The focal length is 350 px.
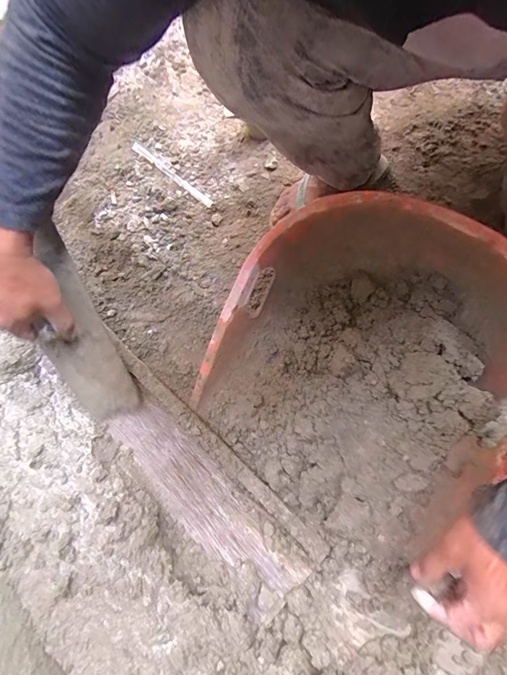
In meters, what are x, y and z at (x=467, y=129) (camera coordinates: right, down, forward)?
(0.405, -0.394, 0.657)

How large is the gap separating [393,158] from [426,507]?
612mm

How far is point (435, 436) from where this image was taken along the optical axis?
19.10 inches

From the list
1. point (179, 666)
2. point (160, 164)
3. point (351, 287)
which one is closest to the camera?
point (179, 666)

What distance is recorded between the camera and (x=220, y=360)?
539 millimetres

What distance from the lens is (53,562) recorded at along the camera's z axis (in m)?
0.447

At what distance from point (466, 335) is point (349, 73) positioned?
1.273 feet

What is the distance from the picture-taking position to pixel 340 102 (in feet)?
1.077

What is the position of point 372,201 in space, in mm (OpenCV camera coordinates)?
(157, -180, 458)

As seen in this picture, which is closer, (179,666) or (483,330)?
(179,666)

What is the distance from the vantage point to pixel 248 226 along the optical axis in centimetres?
65.5

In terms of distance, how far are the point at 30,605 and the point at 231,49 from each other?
0.645 meters

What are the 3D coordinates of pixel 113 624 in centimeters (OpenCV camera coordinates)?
(-17.2, 35.3, 42.6)

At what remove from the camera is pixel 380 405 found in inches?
20.02

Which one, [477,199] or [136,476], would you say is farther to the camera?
[477,199]

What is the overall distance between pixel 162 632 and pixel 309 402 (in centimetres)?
34.5

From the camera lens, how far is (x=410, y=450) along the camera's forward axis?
47.8 centimetres

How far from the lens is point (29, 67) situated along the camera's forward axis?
11.79 inches

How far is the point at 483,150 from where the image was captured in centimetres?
64.0

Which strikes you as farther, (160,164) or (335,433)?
(160,164)

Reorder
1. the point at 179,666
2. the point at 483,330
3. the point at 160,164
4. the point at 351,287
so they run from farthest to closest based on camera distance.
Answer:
the point at 160,164, the point at 351,287, the point at 483,330, the point at 179,666

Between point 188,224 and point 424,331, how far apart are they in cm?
45.5

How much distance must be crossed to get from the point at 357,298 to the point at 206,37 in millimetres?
399
